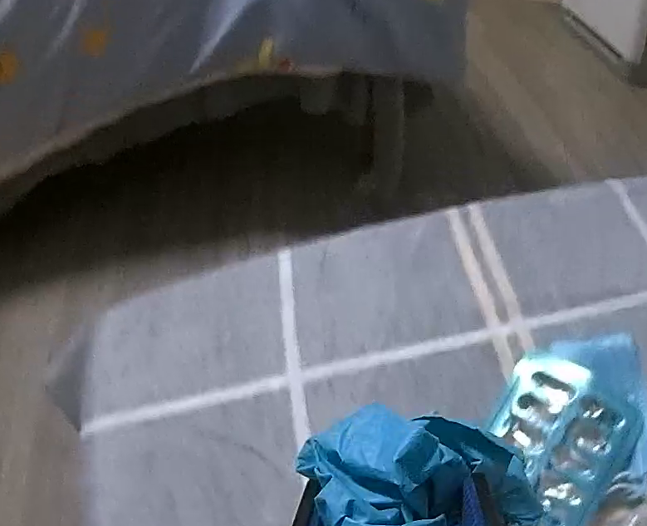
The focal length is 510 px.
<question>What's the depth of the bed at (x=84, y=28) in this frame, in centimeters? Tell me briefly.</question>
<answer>The bed at (x=84, y=28) appears at a camera distance of 55.2 cm.</answer>
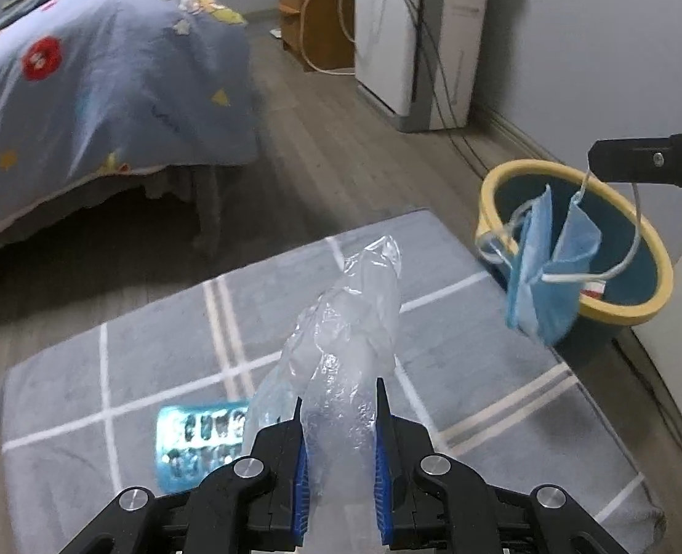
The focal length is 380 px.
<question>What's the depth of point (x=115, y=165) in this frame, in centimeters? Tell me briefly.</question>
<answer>Point (x=115, y=165) appears at a camera distance of 50.2 cm.</answer>
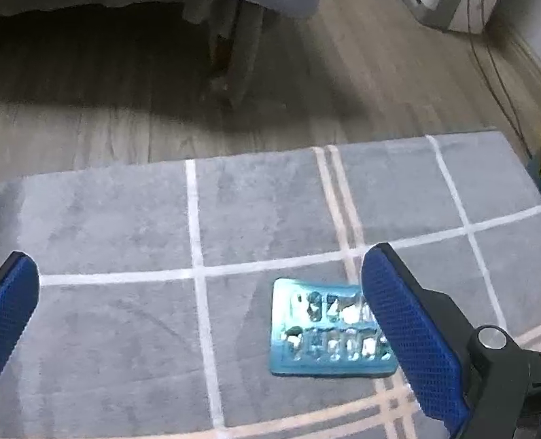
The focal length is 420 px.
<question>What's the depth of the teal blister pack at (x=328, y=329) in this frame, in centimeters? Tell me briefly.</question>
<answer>The teal blister pack at (x=328, y=329) appears at a camera distance of 28.8 cm.</answer>
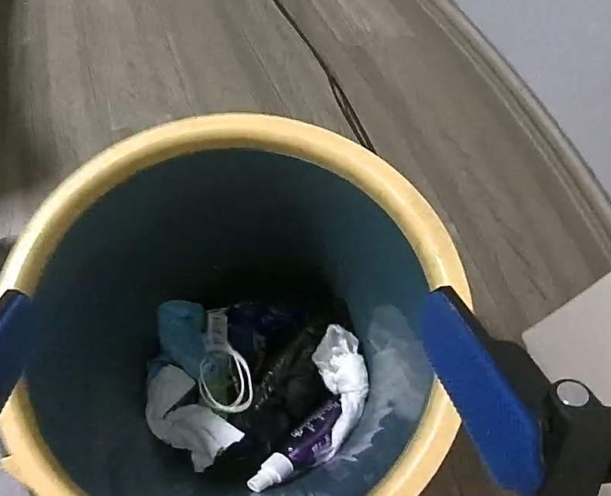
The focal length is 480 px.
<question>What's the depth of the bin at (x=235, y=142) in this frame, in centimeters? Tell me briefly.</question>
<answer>The bin at (x=235, y=142) appears at a camera distance of 28.1 cm.</answer>
